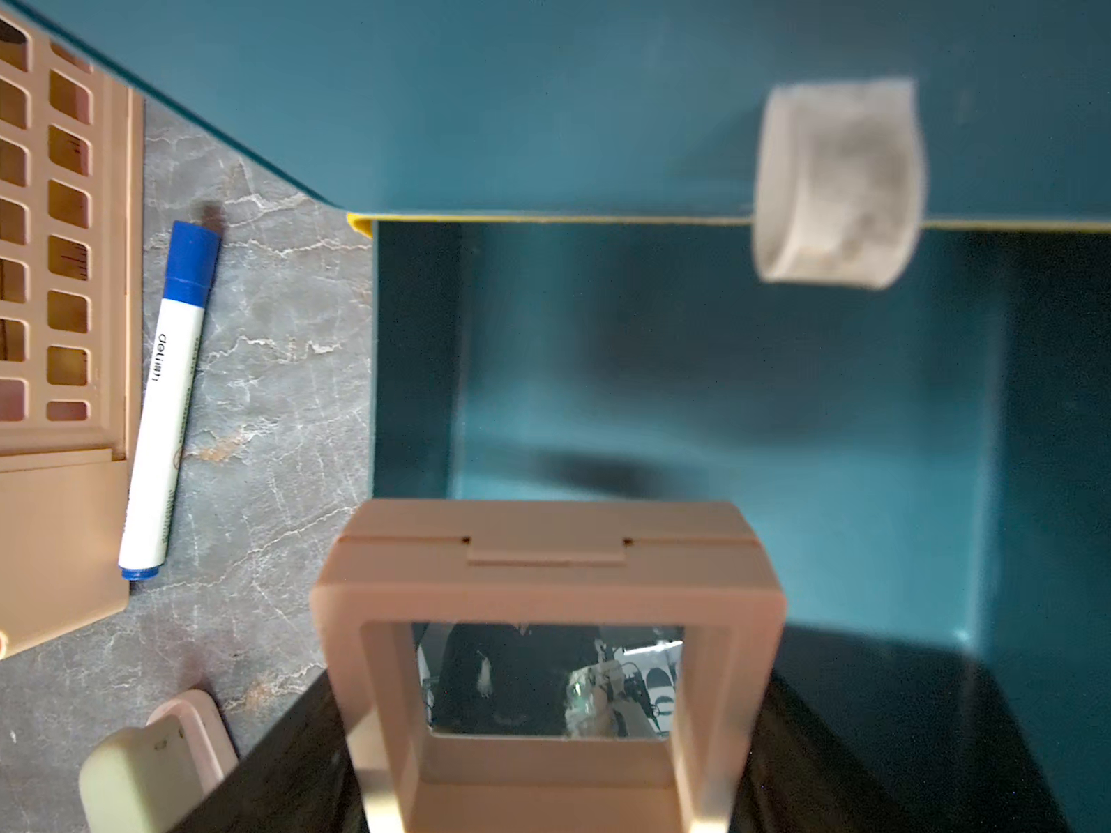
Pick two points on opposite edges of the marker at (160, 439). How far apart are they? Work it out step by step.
Actual size ≈ 14.4 cm
Edges: (137, 580), (197, 226)
Size in the image = √((197 − 137)² + (580 − 226)²) = 359 px
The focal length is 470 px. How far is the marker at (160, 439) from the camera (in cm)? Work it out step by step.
Distance = focal length × actual size / size in the image = 470 × 14.4 / 359 = 18.9 cm
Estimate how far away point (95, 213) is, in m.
0.202
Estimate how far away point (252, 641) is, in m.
0.204
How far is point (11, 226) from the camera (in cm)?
17.6
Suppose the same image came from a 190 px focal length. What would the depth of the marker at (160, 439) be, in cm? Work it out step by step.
Distance = focal length × actual size / size in the image = 190 × 14.4 / 359 = 7.6 cm
